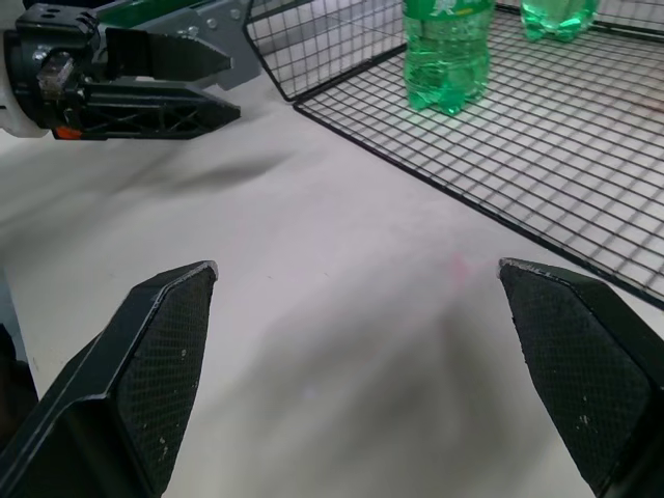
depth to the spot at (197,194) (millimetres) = 273
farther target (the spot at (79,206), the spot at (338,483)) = spot at (79,206)
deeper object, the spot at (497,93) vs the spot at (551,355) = spot at (497,93)
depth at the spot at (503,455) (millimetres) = 138
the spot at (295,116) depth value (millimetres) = 327
